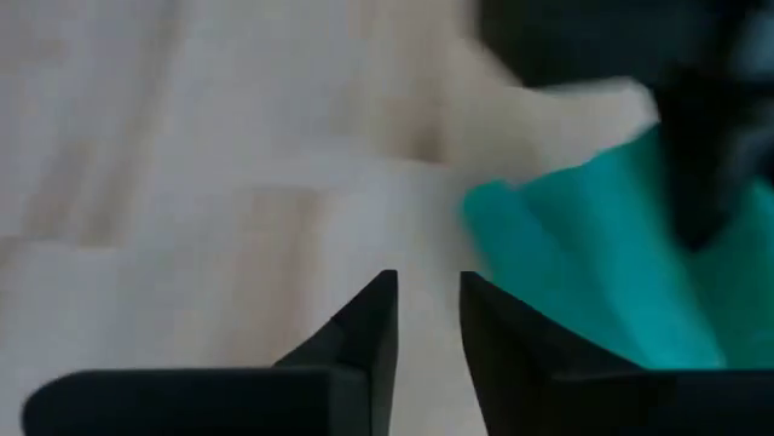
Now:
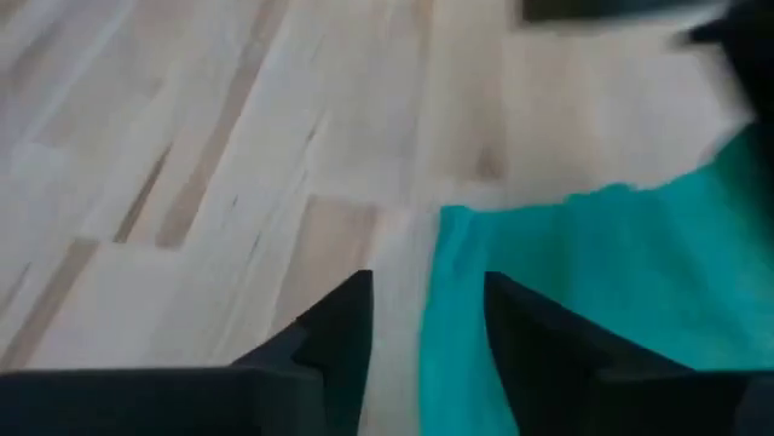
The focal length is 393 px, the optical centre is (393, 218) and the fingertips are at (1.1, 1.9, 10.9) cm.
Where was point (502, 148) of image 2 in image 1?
[441, 127]
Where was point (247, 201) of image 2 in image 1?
[177, 195]
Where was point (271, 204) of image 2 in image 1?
[204, 196]
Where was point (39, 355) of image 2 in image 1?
out of view
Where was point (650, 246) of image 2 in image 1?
[569, 229]
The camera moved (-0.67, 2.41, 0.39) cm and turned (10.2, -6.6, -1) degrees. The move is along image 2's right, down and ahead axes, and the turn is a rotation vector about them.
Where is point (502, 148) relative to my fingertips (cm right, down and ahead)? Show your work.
In image 1: (441, 127)
Lens distortion: small
Without the rotation = (441, 127) rotated by (-10.2, 6.6, 1) degrees = (487, 199)
Shift in y = 199 − 148 = 51 px
Pixels from centre = 199 − 218 = -19 px
Depth = (focal length × move down − pixels from centre × move ahead) ÷ shift = (393 × 2.41 − (-19) × 0.39) ÷ 51 = (947.13 − (-7.41)) ÷ 51 = 954.54 ÷ 51 = 18.7 cm
Right of the camera = (x − centre x) × depth ÷ focal length = (502 − 393) × 18.7 ÷ 393 = 5.2 cm
Down from the camera = (y − centre y) × depth ÷ focal length = (148 − 218) × 18.7 ÷ 393 = -3.3 cm
Offset = (right, down, depth) − fingertips = (5.2, -3.3, 18.7) − (1.1, 1.9, 10.9) = (4.1, -5.2, 7.8) cm
Is that point where the fingertips would close? no
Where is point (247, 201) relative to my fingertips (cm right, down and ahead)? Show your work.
In image 1: (177, 195)
Lens distortion: small
Without the rotation = (177, 195) rotated by (-10.2, 6.6, 1) degrees = (232, 261)
Shift in y = 261 − 201 = 60 px
Pixels from centre = 261 − 218 = 43 px
Depth = (focal length × move down − pixels from centre × move ahead) ÷ shift = (393 × 2.41 − 43 × 0.39) ÷ 60 = (947.13 − 16.77) ÷ 60 = 930.36 ÷ 60 = 15.5 cm
Right of the camera = (x − centre x) × depth ÷ focal length = (247 − 393) × 15.5 ÷ 393 = -5.8 cm
Down from the camera = (y − centre y) × depth ÷ focal length = (201 − 218) × 15.5 ÷ 393 = -0.7 cm
Offset = (right, down, depth) − fingertips = (-5.8, -0.7, 15.5) − (1.1, 1.9, 10.9) = (-6.9, -2.6, 4.6) cm
Is that point where the fingertips would close? no
